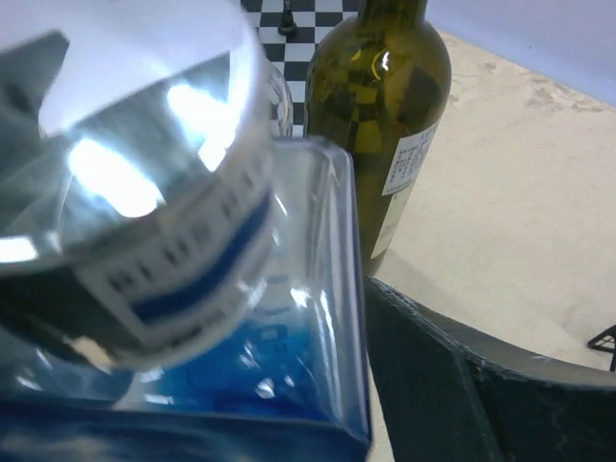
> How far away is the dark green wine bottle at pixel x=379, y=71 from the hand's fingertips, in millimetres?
About 129 millimetres from the dark green wine bottle.
